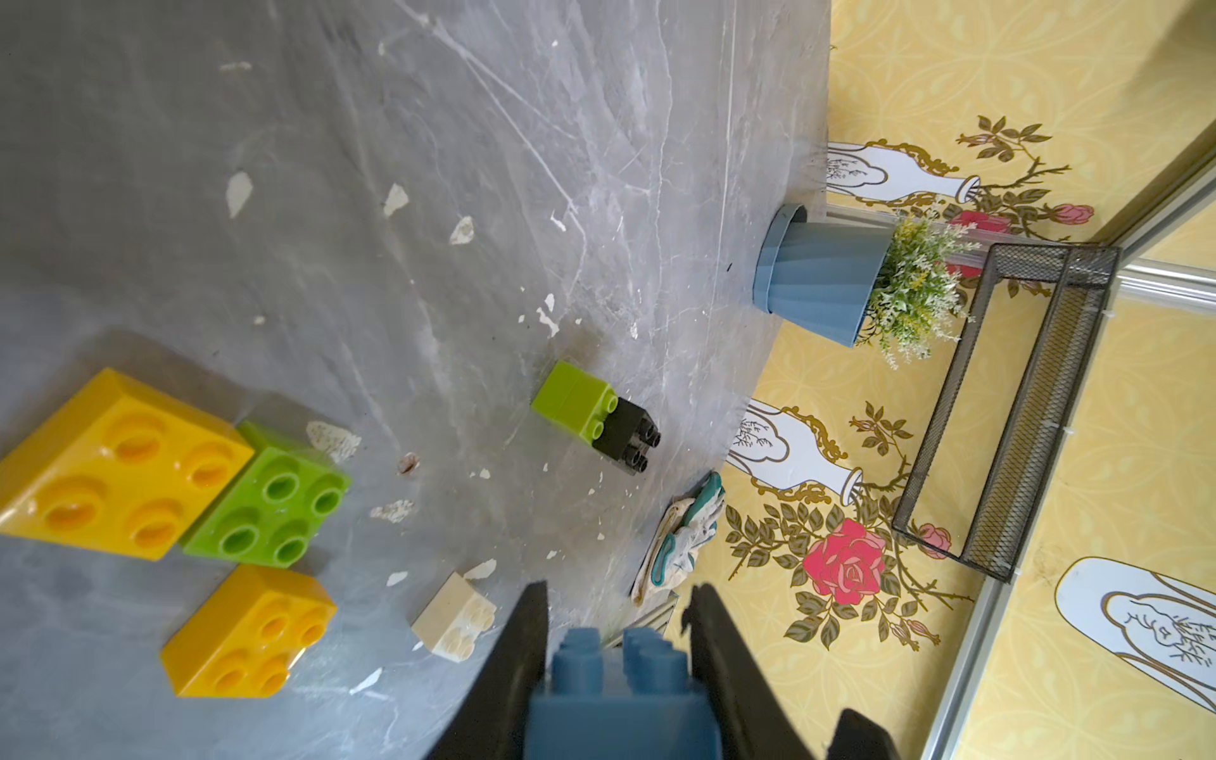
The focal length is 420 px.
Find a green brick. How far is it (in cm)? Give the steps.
Location: (576, 399)
Edge pixels: (546, 381), (604, 418)
Size in the image = √((604 - 546)² + (418 - 381)²) = 69 px
Real size ≈ 4.0 cm
Distance = focal length · real size / size in the image = 420 · 4.0 / 69 = 24.3 cm
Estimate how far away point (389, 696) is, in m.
0.227
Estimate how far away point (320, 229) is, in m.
0.132
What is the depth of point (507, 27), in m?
0.160
